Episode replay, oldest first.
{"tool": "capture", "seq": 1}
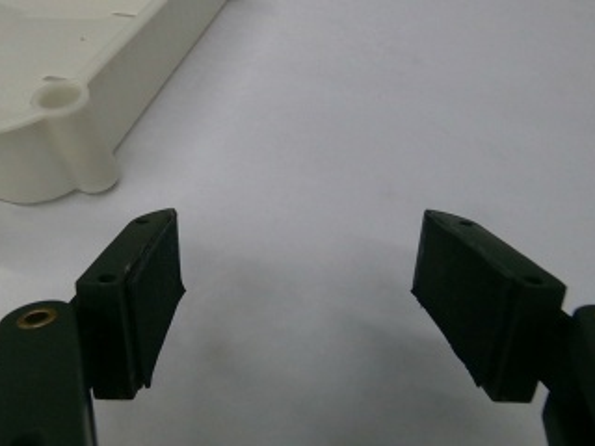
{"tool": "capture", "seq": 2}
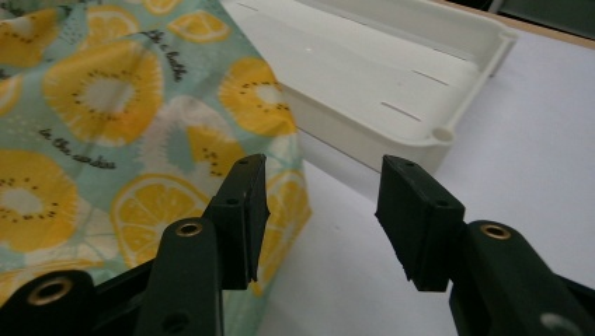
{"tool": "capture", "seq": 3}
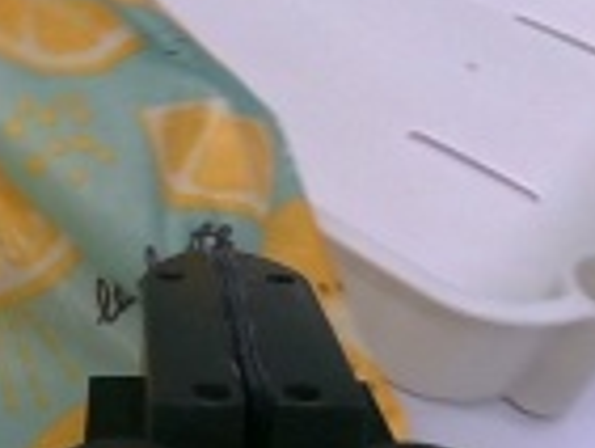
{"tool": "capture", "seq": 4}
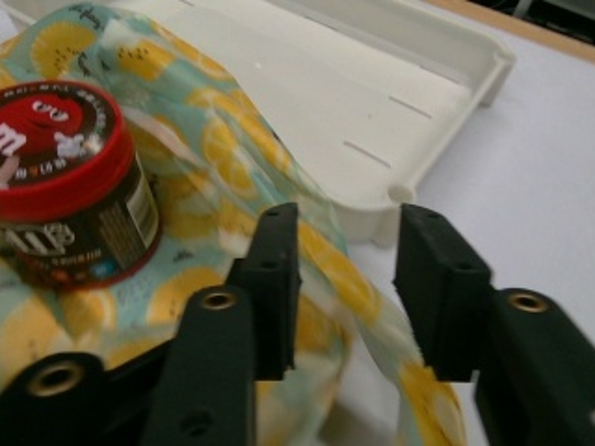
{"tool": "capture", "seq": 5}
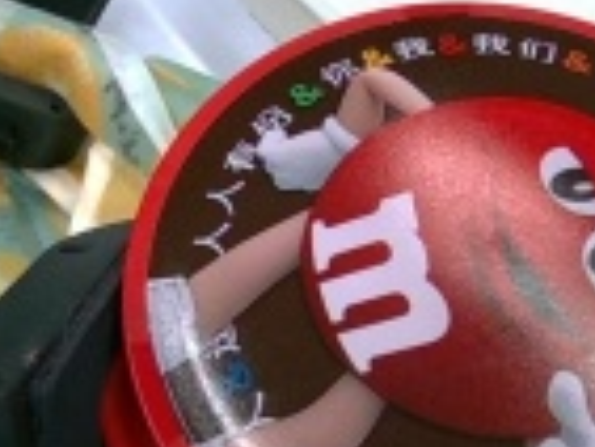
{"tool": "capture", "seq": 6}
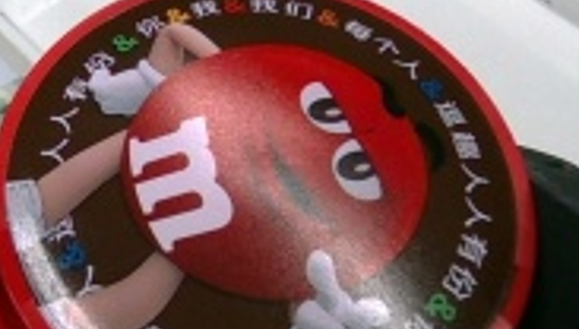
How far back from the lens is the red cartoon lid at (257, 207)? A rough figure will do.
Around 9 cm.

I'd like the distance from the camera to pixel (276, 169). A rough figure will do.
Around 9 cm.

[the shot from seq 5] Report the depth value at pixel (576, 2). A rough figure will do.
Around 28 cm.

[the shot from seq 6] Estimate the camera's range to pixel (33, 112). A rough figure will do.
Around 9 cm.

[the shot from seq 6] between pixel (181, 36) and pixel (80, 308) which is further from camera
Pixel (181, 36).

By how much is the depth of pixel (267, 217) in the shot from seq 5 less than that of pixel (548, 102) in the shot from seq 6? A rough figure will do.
18 cm.

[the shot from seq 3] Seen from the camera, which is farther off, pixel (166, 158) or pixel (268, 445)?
Pixel (166, 158).

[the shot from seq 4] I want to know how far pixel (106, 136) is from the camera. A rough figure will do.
Around 15 cm.

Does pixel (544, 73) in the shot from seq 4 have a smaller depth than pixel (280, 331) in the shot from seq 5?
Nope.

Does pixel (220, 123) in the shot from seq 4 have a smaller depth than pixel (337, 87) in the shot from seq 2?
Yep.

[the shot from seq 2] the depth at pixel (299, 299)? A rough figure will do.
Around 16 cm.

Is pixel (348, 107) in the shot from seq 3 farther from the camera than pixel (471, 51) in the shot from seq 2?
Nope.

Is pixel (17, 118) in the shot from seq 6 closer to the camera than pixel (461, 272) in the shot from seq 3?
Yep.

